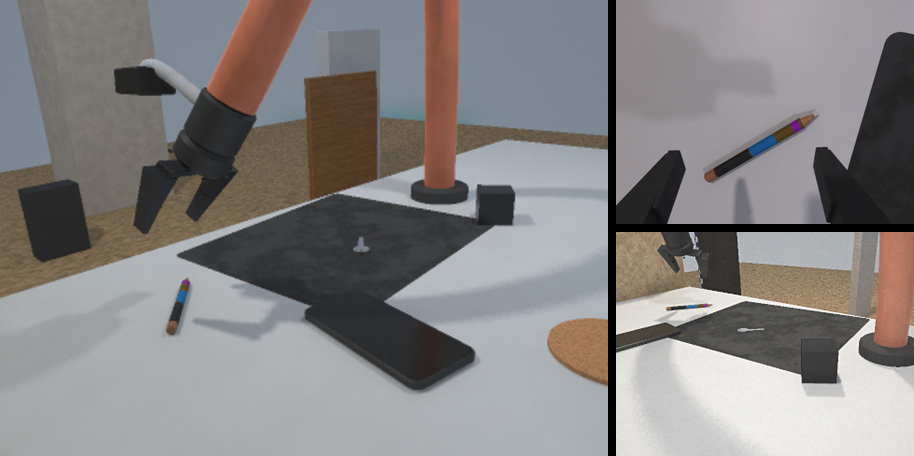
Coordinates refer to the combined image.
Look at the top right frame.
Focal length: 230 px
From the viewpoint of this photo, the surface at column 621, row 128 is 9.1 in away.
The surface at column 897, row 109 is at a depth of 7.4 in.
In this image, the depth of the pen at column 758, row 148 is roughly 7.8 in.
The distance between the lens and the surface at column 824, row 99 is 7.8 in.
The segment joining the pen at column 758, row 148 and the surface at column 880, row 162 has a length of 4.0 in.
